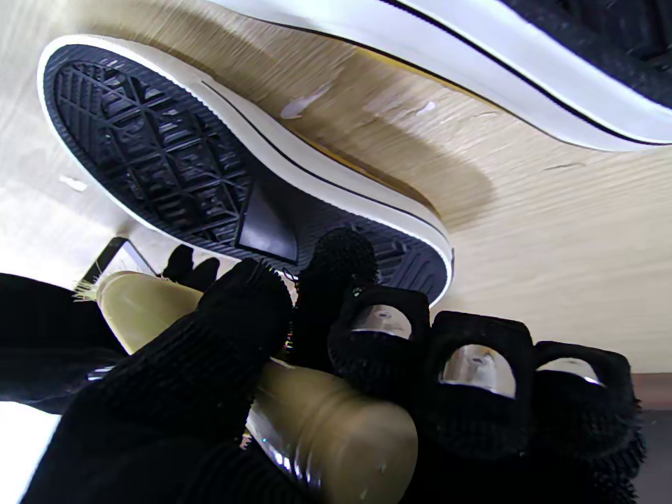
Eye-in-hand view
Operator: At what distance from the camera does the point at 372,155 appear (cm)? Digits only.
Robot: 22.6
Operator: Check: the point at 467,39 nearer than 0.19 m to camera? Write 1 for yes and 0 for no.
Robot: 1
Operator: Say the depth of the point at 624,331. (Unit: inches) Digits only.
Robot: 11.3
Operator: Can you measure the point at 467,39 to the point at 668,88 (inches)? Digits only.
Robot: 2.1
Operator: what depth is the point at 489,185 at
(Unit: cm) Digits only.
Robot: 21.6
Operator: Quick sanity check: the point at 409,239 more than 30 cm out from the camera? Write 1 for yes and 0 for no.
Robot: 0
